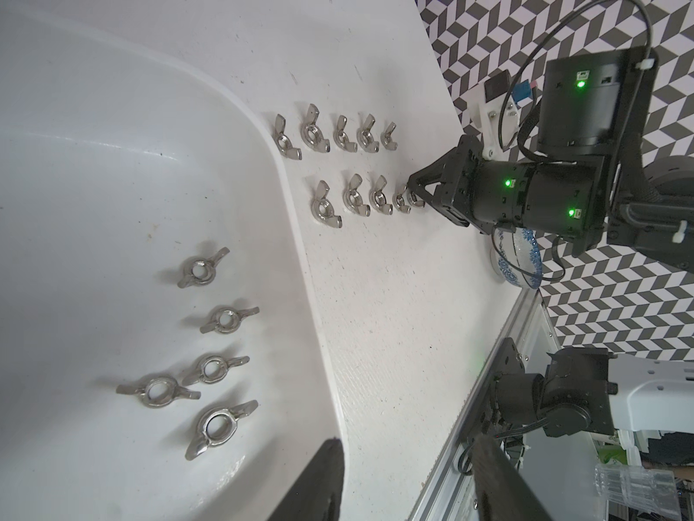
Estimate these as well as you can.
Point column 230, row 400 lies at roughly 188 millimetres from the camera.
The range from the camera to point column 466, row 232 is 422 millimetres.
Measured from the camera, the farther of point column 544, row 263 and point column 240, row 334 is point column 544, row 263.
